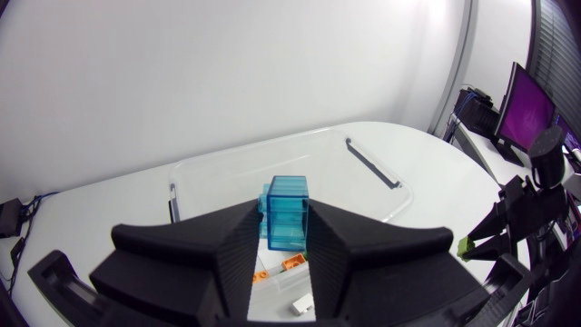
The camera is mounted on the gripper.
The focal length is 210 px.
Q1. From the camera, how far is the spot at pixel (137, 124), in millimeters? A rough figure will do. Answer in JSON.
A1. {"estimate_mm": 406}

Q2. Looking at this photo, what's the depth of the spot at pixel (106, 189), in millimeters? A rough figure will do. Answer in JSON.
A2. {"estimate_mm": 385}

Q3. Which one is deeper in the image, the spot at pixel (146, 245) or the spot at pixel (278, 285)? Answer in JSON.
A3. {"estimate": "spot at pixel (278, 285)"}

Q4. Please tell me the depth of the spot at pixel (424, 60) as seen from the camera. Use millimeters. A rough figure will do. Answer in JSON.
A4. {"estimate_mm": 802}

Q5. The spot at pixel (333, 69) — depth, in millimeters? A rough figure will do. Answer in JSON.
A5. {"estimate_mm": 597}

